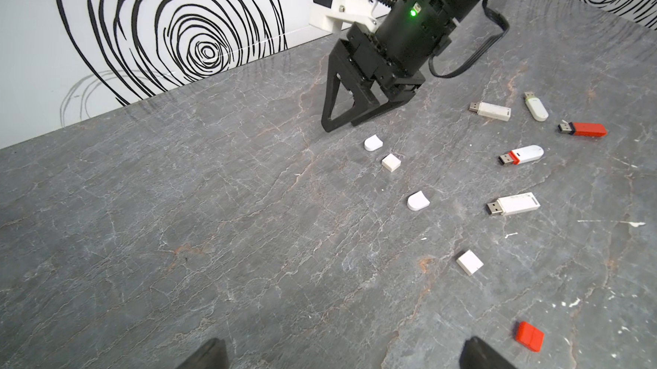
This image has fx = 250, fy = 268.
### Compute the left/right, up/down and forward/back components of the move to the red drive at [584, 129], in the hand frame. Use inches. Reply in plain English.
Head 12.5 in to the right, 1.0 in up and 10.7 in forward.

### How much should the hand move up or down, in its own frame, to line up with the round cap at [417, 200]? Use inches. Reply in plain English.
The up/down move of the end effector in its own frame that lines it up with the round cap at [417, 200] is 1.3 in down.

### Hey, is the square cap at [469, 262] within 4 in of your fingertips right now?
no

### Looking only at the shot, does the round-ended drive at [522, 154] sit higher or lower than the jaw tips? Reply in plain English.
The round-ended drive at [522, 154] is higher in the shot.

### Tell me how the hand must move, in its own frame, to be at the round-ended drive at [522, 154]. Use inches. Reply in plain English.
To get to the round-ended drive at [522, 154]: 8.8 in to the right, 0.1 in up and 9.5 in forward.

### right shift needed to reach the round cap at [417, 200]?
yes

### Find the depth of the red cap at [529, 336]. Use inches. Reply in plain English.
I'd estimate 8.3 in.

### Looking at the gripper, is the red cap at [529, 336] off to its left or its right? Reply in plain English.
The answer is right.

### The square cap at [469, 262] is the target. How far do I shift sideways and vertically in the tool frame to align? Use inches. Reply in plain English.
To center the square cap at [469, 262] on the tool axis, the gripper moves 4.9 in to the right and 2.6 in down.

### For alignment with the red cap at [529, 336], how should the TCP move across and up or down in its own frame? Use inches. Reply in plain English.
To line the gripper up with the red cap at [529, 336] in its own frame, it should move 6.2 in to the right and 3.8 in down.

